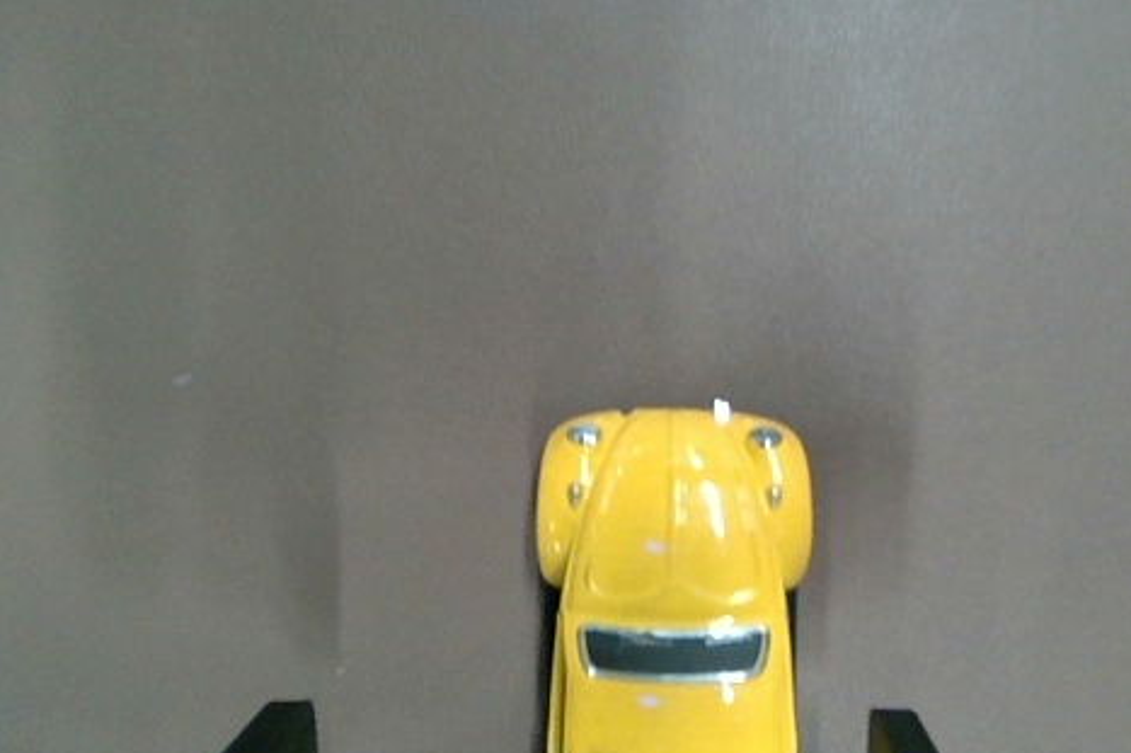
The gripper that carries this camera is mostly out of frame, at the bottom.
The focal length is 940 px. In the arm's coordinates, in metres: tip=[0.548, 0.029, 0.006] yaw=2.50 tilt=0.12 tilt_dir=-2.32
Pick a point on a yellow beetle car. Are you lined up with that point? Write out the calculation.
Yellow beetle car: at (672, 710)
Going straight down, the gripper lands at: (600, 727)
Error right in the picture ≈ 0.012 m
Error up in the picture ≈ 0.011 m
Picture right, in the arm's axes = (cos(yaw), sin(yaw)) = (cos(2.50), sin(2.50)) = (-0.801, 0.598)
Picture up, in the arm's axes = (-sin(yaw), cos(yaw)) = (-0.598, -0.801)
Move = error right × picture right + error up × picture up = 0.012 × (-0.801, 0.598) + 0.011 × (-0.598, -0.801) = (-0.016, -0.002) m
Goal = tip + move = (0.548, 0.029) + (-0.016, -0.002) = (0.532, 0.027) m
Distance to move = √((-0.016)² + (-0.002)²) = 0.016 m
Lined up (within 0.02 m)? 0.016 < 0.02, so yes
